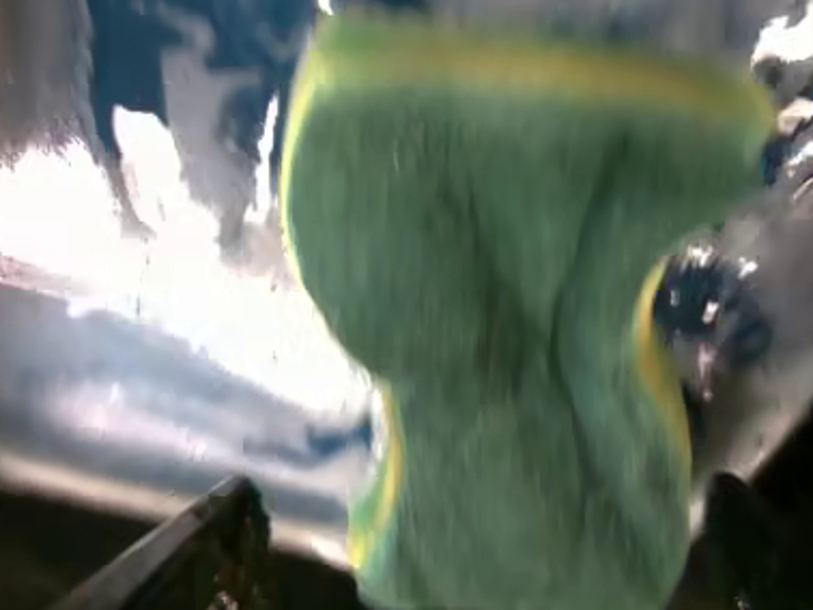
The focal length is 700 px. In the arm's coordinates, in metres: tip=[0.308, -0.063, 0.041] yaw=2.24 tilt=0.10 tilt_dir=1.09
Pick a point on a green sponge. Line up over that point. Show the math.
Green sponge: at (510, 164)
Going straight down, the gripper lands at: (475, 425)
Offset right in the picture ≈ 0.005 m
Offset up in the picture ≈ 0.043 m
Picture right, in the arm's axes = (cos(yaw), sin(yaw)) = (cos(2.24), sin(2.24)) = (-0.620, 0.784)
Picture up, in the arm's axes = (-sin(yaw), cos(yaw)) = (-0.784, -0.620)
Move = offset right × picture right + offset up × picture up = 0.005 × (-0.620, 0.784) + 0.043 × (-0.784, -0.620) = (-0.037, -0.023) m
New position = tip + move = (0.308, -0.063) + (-0.037, -0.023) = (0.271, -0.086) m
Length of the move = √((-0.037)² + (-0.023)²) = 0.044 m
Lined up already (within 0.02 m)? 0.044 ≥ 0.02, so no
